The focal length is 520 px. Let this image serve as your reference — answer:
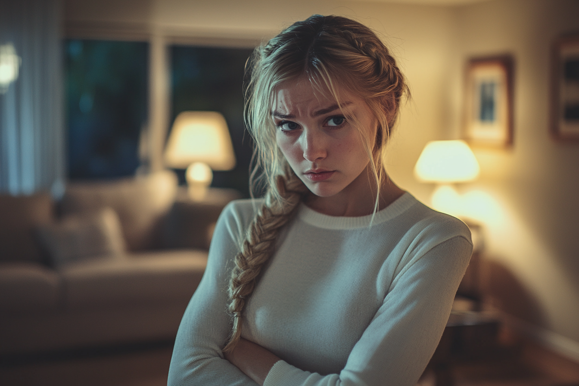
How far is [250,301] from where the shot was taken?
1031 millimetres

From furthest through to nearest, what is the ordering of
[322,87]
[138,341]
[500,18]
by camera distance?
[500,18] → [138,341] → [322,87]

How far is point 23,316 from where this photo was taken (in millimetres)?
2973

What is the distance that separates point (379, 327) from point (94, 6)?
4.27m

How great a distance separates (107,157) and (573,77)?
3.67 metres

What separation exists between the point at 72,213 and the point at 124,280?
776 mm

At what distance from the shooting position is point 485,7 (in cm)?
432

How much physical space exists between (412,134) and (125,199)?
8.63 feet

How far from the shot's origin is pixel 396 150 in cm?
112

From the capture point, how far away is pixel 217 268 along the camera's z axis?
3.58 feet

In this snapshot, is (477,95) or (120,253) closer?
(120,253)

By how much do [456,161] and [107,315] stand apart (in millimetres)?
2668

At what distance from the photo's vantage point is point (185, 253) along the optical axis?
11.8 feet

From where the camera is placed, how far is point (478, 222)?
4.22m

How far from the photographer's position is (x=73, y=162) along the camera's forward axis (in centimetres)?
455

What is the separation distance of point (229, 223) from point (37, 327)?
2.38 m

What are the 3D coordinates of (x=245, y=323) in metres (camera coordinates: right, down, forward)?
(-0.09, 0.26, 1.03)

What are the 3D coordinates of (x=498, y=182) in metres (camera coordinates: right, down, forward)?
(1.66, -0.08, 4.14)

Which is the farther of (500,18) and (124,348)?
(500,18)

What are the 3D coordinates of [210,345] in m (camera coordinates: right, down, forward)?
(-0.15, 0.30, 1.01)

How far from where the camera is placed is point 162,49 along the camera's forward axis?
179 inches

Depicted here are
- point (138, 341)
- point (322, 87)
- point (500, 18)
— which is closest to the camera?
point (322, 87)
